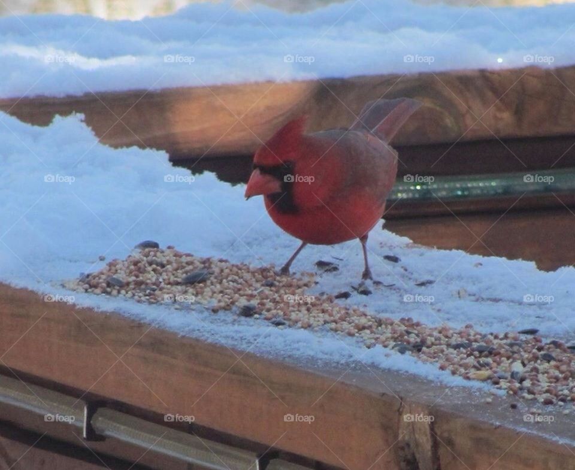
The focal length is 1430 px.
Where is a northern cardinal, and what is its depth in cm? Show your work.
Pixel: (330, 175)
Edges: (274, 220), (420, 105)
Apparent span = √((420 - 274)² + (220 - 105)²) = 186 px
True span ≈ 10.5 cm
Depth = focal length × true span / apparent span = 1430 × 10.5 / 186 = 80.7 cm
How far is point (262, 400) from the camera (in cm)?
68.2
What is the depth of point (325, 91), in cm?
93.9
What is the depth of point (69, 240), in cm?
81.5
